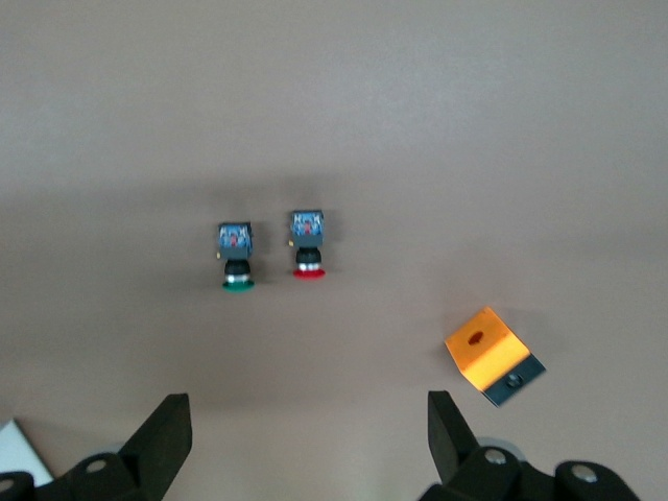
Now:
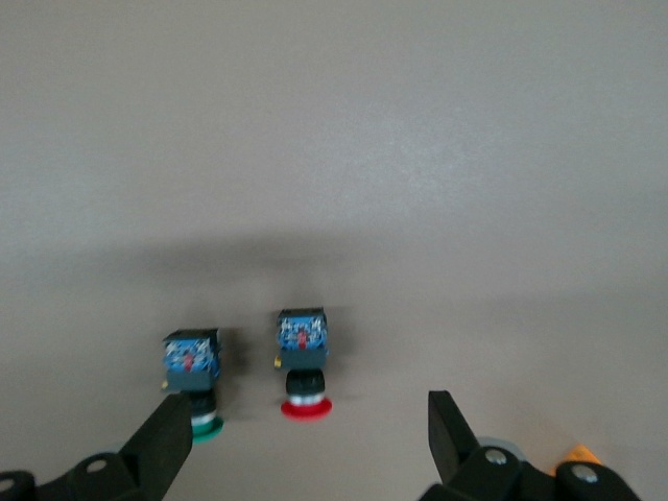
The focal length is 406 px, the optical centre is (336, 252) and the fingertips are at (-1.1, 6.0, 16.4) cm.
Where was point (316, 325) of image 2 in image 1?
[317, 219]
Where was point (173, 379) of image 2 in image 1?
[224, 251]
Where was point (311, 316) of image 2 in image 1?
[313, 213]
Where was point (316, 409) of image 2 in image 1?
[315, 273]
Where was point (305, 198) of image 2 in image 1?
[311, 135]
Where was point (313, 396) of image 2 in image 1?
[313, 264]
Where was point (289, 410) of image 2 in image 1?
[297, 272]
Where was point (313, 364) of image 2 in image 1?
[314, 244]
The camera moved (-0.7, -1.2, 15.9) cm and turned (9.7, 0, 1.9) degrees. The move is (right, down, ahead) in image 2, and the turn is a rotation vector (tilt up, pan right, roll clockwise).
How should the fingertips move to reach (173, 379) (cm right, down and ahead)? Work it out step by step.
Match in image 1: (224, 251)
Lens distortion: small
Without the rotation = (224, 251) rotated by (-9.7, 0, -1.9) degrees = (224, 324)
Disparity in y = 324 - 379 = -55 px
Pixels from centre = 324 - 252 = 72 px
Depth = (focal length × move down - pixels from centre × move ahead) / disparity = (406 × (-1.2) - 72 × 15.9) / (-55) = (-487.2 - 1144.8) / (-55) = -1632 / (-55) = 29.7 cm
Right of the camera ≈ -12.0 cm
Down from the camera ≈ 9.4 cm
Offset = (right, down, depth) - fingertips = (-12.0, 9.4, 29.7) - (-1.1, 6.0, 16.4) = (-10.9, 3.4, 13.3) cm
Between the fingers? no
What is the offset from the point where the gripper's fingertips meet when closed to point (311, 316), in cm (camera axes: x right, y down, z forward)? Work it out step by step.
Match in image 1: (313, 213)
Lens distortion: small
Without the rotation = (313, 213) rotated by (-9.7, 0, -1.9) degrees = (313, 283)
Disparity in y = 283 - 316 = -33 px
Pixels from centre = 283 - 252 = 31 px
Depth = (focal length × move down - pixels from centre × move ahead) / disparity = (406 × (-1.2) - 31 × 15.9) / (-33) = (-487.2 - 492.9) / (-33) = -980.1 / (-33) = 29.7 cm
Right of the camera = (x - centre x) × depth / focal length = (311 - 336) × 29.7 / 406 = -1.8 cm
Down from the camera = (y - centre y) × depth / focal length = (316 - 252) × 29.7 / 406 = 4.7 cm
Offset = (right, down, depth) - fingertips = (-1.8, 4.7, 29.7) - (-1.1, 6.0, 16.4) = (-0.7, -1.3, 13.3) cm
Between the fingers? no
